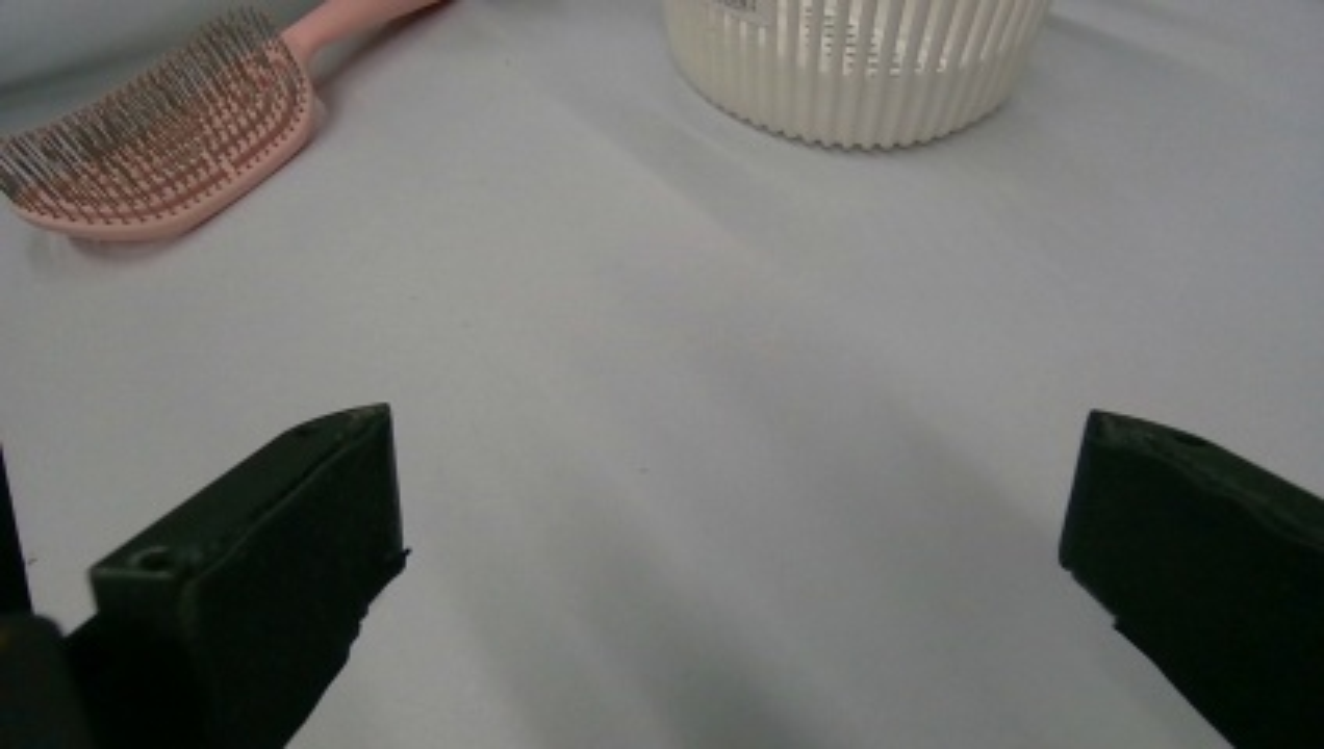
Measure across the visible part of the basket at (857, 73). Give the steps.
True span ≈ 12.4 cm
Edges: (685, 73), (1019, 73)
Apparent span = 1019 - 685 = 334 px
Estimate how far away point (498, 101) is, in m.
0.292
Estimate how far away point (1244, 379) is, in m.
0.181
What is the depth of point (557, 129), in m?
0.276
